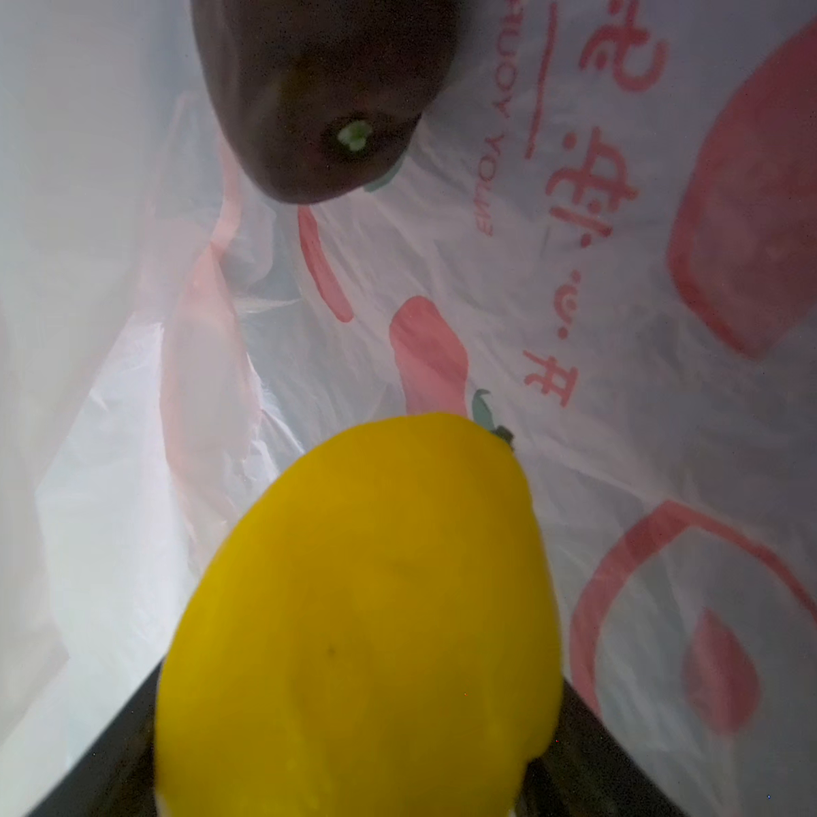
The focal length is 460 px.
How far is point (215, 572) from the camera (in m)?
0.069
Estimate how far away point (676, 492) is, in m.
0.100
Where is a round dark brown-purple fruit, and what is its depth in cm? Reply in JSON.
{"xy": [314, 92], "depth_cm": 8.3}
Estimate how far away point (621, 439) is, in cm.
10.6
